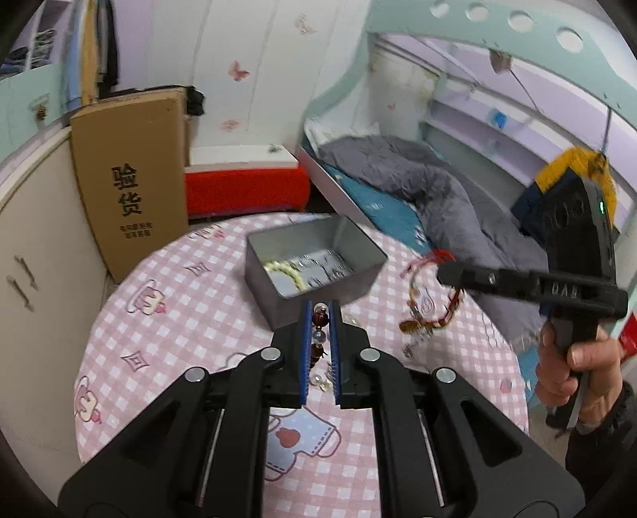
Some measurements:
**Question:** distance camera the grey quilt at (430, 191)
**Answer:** 43 inches

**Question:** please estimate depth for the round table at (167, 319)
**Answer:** 9 inches

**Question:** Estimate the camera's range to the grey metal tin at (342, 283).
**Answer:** 10 inches

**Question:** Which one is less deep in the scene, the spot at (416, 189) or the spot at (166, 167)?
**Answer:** the spot at (166, 167)

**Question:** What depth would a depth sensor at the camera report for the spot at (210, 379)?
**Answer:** 3 inches

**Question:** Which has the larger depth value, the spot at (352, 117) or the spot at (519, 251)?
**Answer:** the spot at (352, 117)

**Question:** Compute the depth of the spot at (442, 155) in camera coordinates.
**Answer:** 73 inches

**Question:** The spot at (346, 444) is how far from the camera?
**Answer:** 7 inches

